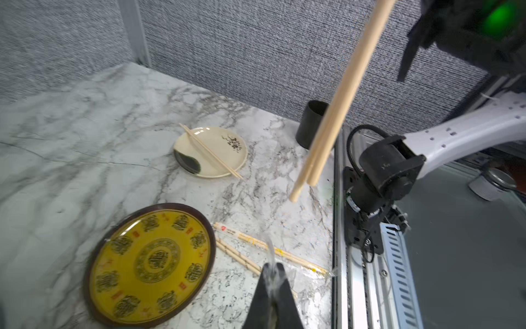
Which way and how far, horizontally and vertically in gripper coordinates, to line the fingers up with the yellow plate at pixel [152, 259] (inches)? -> Left 6 inches and down 5 inches
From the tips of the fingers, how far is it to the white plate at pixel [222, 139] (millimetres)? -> 369 millimetres
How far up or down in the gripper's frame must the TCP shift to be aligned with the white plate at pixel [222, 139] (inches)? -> Down 2 inches
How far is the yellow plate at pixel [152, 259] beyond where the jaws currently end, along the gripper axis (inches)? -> 4 inches
